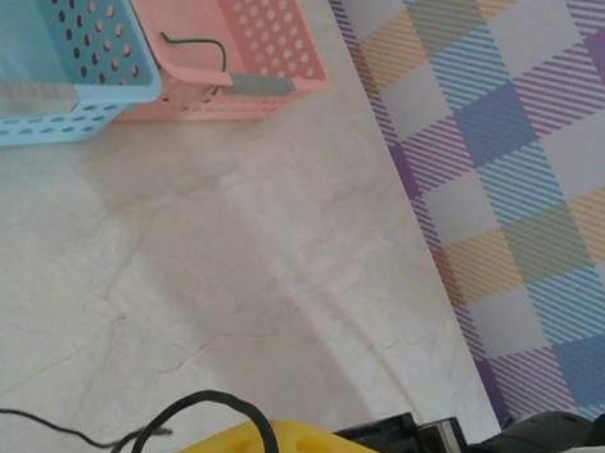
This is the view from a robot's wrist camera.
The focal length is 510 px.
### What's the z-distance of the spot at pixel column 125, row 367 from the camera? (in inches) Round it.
approximately 12in

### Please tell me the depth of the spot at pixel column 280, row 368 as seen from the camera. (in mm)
approximately 417mm

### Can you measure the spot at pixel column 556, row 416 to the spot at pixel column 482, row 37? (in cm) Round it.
approximately 60cm

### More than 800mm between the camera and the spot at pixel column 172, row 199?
no

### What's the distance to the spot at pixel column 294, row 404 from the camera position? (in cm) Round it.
approximately 41cm

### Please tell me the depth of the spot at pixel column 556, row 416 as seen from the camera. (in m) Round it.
approximately 0.23m

